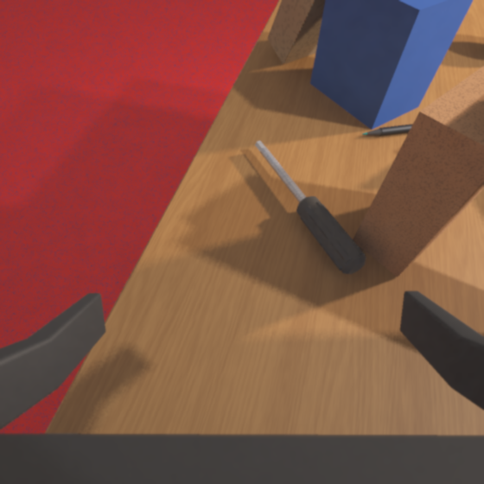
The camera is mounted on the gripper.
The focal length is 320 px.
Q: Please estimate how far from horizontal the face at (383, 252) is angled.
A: About 90°.
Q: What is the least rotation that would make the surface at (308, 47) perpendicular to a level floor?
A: About 25°.
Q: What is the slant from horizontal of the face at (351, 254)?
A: About 8°.
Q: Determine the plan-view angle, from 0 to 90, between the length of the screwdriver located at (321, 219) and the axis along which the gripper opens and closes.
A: About 63°.
